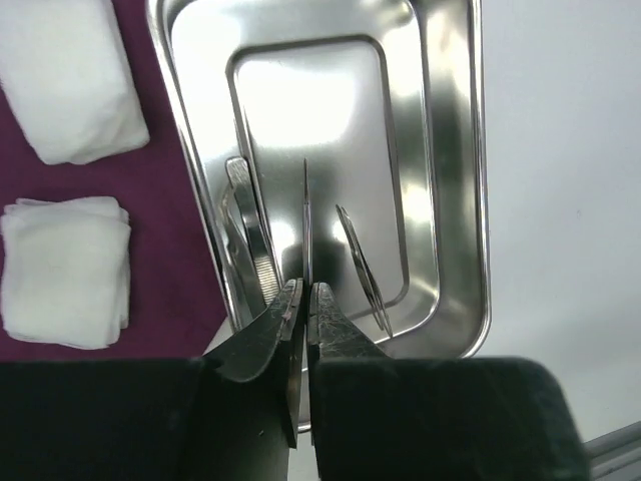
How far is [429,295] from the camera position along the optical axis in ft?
0.935

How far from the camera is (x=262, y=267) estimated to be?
0.752 feet

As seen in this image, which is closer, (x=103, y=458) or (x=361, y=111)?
(x=103, y=458)

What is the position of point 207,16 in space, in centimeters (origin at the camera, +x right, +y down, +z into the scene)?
(-5.7, -11.2, 19.0)

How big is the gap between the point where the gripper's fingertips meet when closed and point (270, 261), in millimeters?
85

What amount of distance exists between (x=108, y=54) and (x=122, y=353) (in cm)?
15.3

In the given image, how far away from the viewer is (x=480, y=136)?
0.214 metres

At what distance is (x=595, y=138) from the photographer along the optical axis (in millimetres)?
307

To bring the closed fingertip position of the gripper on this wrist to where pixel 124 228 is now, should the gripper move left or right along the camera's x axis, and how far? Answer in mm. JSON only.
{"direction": "left", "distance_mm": 94}

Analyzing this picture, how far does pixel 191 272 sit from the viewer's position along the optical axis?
0.220 meters

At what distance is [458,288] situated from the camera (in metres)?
0.267

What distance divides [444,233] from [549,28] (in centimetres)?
16.1

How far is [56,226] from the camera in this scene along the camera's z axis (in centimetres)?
18.0

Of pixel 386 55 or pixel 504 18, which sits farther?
pixel 504 18

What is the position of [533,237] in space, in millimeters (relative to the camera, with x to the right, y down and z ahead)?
(167, -7, 309)

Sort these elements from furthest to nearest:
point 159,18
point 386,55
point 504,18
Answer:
1. point 504,18
2. point 386,55
3. point 159,18

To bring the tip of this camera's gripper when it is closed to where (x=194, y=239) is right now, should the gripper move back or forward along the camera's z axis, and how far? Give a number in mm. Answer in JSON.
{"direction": "forward", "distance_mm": 67}

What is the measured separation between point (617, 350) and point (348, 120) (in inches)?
14.19

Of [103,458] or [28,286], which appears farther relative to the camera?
[28,286]

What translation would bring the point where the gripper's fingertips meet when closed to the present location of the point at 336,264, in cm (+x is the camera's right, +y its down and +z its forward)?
(1.4, -0.5, 10.0)

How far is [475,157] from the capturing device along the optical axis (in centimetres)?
22.0

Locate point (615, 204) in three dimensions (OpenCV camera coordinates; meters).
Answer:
(0.251, -0.035, 0.333)

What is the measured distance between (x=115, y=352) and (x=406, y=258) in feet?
0.613

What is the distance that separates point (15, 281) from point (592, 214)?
0.399 m

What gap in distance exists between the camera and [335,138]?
0.754 ft

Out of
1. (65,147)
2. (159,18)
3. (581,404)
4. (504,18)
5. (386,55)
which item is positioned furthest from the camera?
(581,404)

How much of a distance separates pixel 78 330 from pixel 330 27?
0.673 feet
